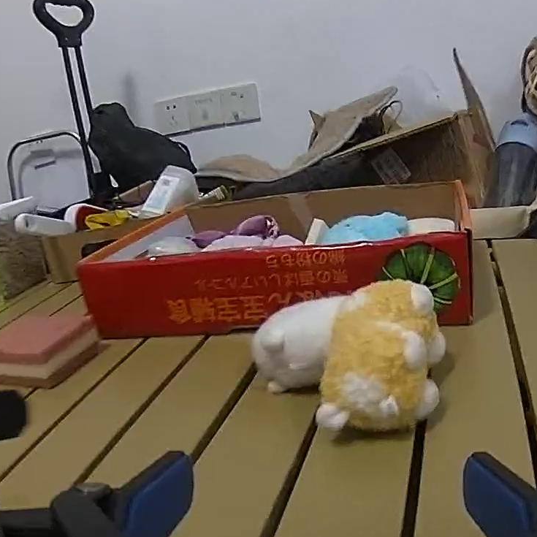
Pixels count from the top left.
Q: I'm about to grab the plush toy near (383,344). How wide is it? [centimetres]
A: 5.3 centimetres.
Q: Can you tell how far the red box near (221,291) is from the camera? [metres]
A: 0.408 metres.
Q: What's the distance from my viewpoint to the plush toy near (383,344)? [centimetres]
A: 26.6 centimetres.
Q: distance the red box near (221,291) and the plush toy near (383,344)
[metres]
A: 0.183 metres.
